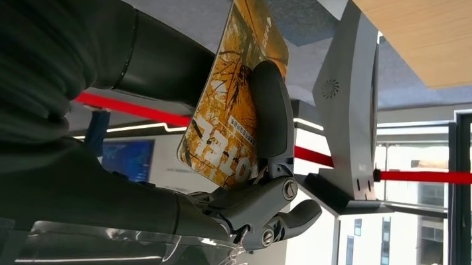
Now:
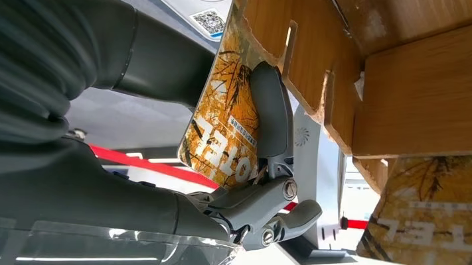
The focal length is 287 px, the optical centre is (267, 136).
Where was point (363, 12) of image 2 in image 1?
out of view
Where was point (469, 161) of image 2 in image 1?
out of view
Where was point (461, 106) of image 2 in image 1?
out of view
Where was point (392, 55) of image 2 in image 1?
out of view
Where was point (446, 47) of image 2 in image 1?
out of view
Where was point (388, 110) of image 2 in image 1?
out of view
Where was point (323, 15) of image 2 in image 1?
out of view
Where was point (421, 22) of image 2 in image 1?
out of view
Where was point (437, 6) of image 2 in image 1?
out of view
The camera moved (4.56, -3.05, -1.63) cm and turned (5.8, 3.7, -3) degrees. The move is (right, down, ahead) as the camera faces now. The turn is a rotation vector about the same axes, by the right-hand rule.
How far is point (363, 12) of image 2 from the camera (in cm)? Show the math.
In image 1: out of view, so can't triangulate
Depth ≈ 12.8 cm
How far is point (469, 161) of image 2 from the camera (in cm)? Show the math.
In image 1: out of view, so can't triangulate
Depth ≈ 9.5 cm
